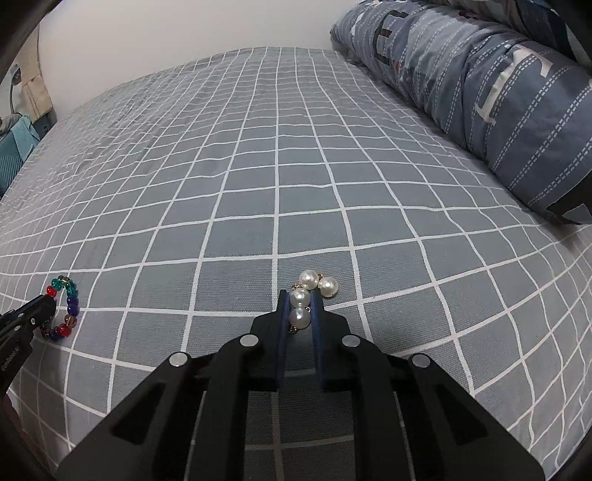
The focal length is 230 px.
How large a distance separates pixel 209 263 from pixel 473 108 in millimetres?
366

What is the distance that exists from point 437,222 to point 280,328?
0.151m

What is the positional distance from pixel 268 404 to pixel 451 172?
0.291 metres

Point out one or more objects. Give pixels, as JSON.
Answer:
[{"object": "pearl bracelet", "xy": [299, 298]}]

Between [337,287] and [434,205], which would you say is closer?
[337,287]

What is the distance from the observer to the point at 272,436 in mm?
74

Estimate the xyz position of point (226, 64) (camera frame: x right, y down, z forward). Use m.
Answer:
(-0.236, -0.554, 0.526)

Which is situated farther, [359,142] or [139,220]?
[359,142]

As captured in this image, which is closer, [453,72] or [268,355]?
[268,355]

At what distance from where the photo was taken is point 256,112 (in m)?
0.329

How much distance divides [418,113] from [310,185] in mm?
360

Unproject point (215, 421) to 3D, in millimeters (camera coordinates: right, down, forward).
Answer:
(-20, 42, 38)

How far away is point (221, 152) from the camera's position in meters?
0.245

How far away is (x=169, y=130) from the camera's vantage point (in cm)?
31.1

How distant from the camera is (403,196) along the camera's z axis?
185 mm

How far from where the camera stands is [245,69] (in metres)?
0.495

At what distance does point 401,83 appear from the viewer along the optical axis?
355 millimetres

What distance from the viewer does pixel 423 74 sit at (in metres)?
0.276
